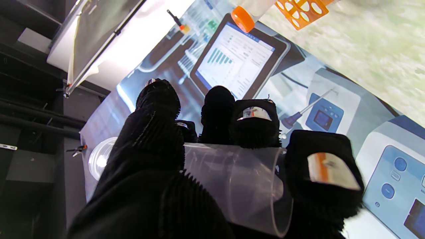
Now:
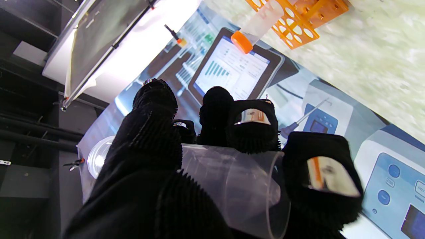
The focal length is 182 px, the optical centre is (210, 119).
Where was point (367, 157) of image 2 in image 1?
[373, 150]
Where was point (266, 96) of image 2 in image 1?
[270, 85]
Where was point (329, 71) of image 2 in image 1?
[337, 57]
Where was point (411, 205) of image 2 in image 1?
[416, 200]
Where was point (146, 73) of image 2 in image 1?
[148, 61]
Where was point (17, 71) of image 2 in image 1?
[22, 58]
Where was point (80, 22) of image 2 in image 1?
[83, 8]
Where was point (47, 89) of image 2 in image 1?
[52, 77]
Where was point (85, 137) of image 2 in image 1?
[87, 124]
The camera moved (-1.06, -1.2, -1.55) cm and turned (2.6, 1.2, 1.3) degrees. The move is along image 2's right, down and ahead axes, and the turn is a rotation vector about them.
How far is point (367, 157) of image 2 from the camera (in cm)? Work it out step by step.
Match in image 1: (373, 150)
Lens distortion: small
Without the rotation = (373, 150) rotated by (-2.6, -1.2, -1.3) degrees = (368, 154)
Disparity in y = 154 - 157 = -3 px, too small to triangulate
Depth by eye: about 48.5 cm
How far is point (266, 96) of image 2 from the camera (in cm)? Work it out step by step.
Match in image 1: (270, 85)
Lens distortion: small
Without the rotation = (270, 85) rotated by (-2.6, -1.2, -1.3) degrees = (265, 92)
Disparity in y = 92 - 96 = -4 px, too small to triangulate
Depth by eye: about 70.6 cm
